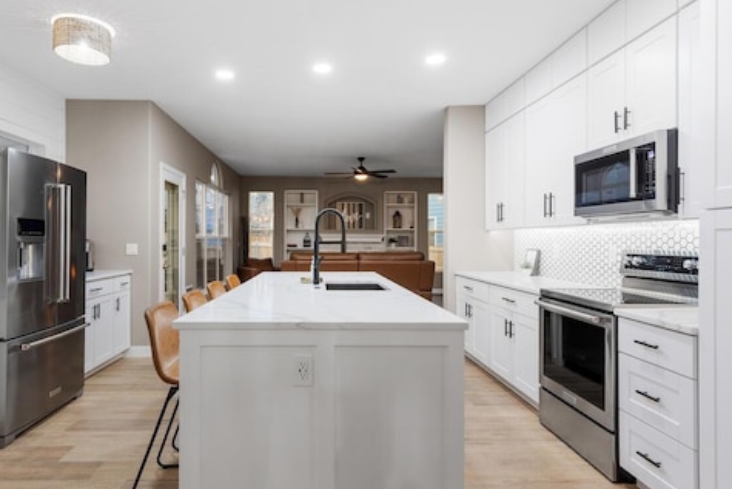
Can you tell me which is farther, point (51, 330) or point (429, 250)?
point (429, 250)

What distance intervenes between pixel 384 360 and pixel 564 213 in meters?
2.55

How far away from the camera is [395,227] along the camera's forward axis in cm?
1142

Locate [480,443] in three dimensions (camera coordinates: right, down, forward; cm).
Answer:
(68, 121, 297)

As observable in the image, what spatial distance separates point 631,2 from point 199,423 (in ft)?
10.7

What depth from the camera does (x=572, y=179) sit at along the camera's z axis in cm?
361

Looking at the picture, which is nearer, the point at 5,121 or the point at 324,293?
the point at 324,293

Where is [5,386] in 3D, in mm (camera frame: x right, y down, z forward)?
(-2155, 846, 2663)

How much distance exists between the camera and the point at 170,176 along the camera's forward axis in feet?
17.9

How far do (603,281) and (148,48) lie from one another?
3.90m

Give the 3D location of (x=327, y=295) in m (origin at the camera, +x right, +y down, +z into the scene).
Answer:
(-0.22, 0.27, 2.54)

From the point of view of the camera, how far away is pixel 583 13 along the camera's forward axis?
317 cm

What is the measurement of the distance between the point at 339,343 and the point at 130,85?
3.80m

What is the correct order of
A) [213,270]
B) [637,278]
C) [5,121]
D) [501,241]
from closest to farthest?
[637,278]
[5,121]
[501,241]
[213,270]

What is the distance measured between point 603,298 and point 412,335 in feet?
4.81

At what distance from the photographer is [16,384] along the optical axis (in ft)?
8.98

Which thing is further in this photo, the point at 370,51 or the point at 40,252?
the point at 370,51

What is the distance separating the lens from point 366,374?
1.75 m

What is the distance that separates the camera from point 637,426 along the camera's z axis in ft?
7.74

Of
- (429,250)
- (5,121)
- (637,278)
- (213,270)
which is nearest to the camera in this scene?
(637,278)

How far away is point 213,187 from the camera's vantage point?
791cm

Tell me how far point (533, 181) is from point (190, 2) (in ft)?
10.0

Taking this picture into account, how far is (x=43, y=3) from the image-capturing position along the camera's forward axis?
2.72m
